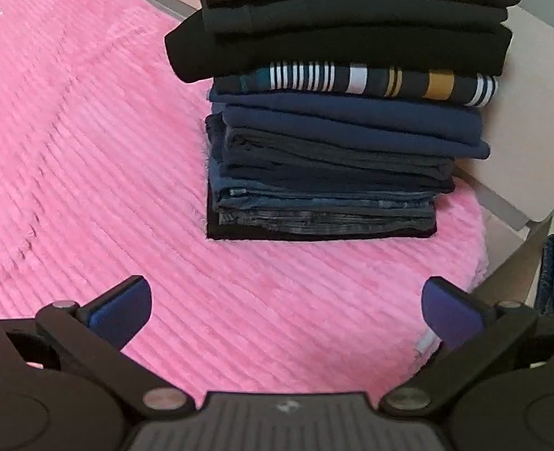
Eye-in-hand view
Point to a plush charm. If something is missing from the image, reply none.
none
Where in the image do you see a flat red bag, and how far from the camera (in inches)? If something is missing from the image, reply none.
none
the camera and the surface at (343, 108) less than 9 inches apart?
No
